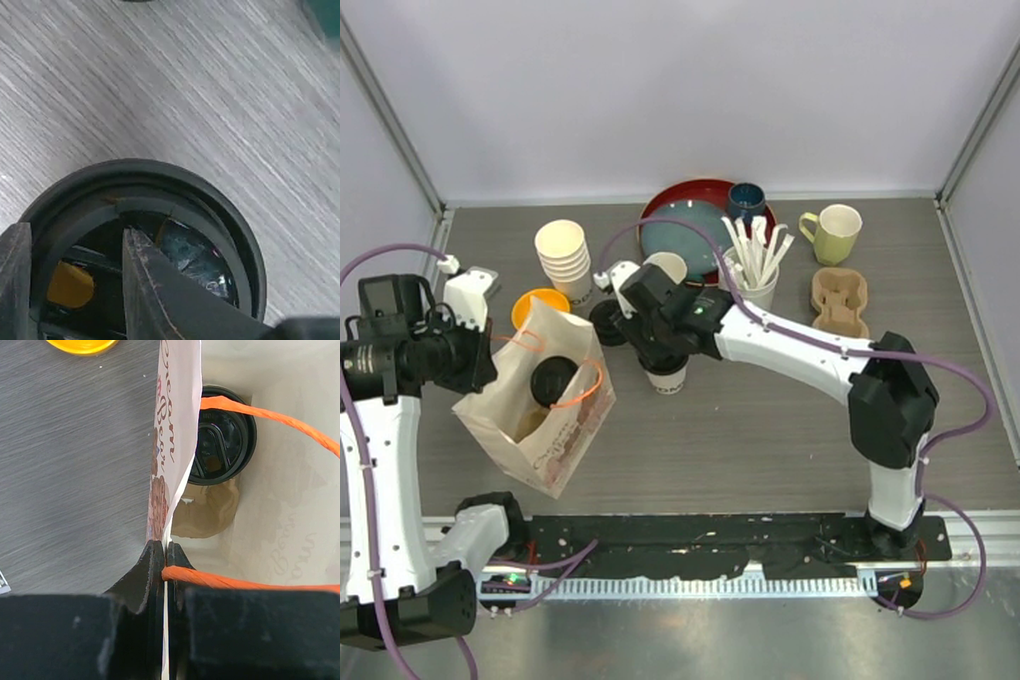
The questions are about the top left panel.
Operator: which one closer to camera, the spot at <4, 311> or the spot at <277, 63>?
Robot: the spot at <4, 311>
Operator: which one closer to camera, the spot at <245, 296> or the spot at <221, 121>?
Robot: the spot at <245, 296>
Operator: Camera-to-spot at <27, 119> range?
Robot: approximately 251 mm
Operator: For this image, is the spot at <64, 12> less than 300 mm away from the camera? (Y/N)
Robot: Y
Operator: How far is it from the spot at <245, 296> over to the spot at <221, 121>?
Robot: approximately 120 mm
